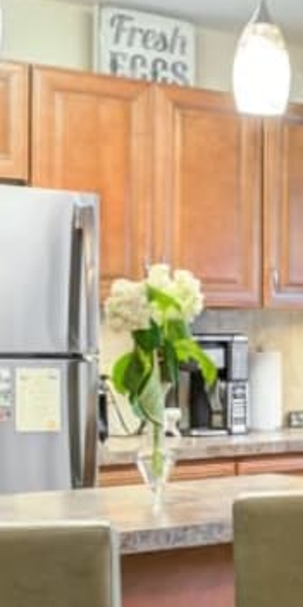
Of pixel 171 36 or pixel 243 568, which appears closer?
pixel 243 568

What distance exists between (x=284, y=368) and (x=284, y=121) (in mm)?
1045

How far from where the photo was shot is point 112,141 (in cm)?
375

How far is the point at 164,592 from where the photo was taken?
1.95m

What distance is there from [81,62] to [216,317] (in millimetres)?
1123

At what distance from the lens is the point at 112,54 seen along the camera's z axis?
402 centimetres

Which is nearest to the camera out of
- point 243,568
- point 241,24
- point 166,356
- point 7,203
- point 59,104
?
point 243,568

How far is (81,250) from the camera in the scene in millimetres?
3228

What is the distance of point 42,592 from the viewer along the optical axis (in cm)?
138

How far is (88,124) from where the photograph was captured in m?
3.70

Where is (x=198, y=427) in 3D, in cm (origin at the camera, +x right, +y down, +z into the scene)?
(17, 45, 410)

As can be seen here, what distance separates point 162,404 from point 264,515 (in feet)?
1.77

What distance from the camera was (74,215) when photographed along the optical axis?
3236 mm

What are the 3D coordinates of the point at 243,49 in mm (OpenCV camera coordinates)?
(198, -549, 2465)

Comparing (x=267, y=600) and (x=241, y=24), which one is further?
(x=241, y=24)

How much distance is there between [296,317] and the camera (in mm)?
4724

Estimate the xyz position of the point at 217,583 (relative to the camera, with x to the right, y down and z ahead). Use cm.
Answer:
(12, 51, 203)

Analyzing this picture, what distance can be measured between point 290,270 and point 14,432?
159 centimetres

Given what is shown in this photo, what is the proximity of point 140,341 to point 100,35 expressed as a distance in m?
2.13

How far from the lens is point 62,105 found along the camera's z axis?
3633 mm

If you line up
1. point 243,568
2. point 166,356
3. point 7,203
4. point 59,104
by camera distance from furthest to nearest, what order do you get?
point 59,104 > point 7,203 > point 166,356 > point 243,568

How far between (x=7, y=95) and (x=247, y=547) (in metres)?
2.17

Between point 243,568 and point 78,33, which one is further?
point 78,33
